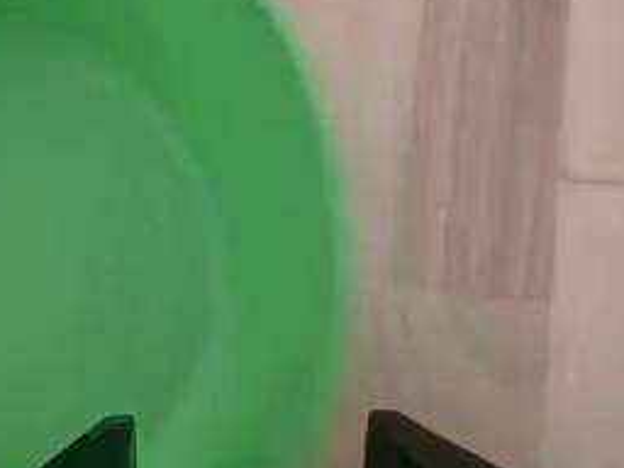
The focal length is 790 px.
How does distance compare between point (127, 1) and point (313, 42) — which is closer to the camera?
point (127, 1)

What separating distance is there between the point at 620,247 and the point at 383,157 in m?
0.043

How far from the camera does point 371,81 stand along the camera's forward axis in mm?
149

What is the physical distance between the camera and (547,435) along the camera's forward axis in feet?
0.464

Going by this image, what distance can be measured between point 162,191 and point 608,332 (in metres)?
0.081

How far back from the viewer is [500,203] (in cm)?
14.8

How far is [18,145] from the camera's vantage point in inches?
5.49

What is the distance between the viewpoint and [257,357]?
0.132 metres

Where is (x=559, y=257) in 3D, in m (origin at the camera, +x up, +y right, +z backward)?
(-0.004, 0.042, -0.147)

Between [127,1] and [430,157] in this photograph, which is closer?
[127,1]

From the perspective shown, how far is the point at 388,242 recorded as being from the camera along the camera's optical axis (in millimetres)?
145

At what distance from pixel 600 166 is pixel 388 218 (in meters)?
0.038

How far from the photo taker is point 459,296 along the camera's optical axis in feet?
0.473

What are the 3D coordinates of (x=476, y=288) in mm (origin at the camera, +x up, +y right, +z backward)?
(-10, 28, -145)

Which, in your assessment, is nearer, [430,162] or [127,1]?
[127,1]

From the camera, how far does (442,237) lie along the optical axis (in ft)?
0.478

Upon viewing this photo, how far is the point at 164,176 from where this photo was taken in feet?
0.463

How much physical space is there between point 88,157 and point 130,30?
0.078 feet

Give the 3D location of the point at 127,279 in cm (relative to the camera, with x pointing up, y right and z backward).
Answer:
(-0.8, -3.3, -13.8)

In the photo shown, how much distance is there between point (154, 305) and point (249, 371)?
0.021 m
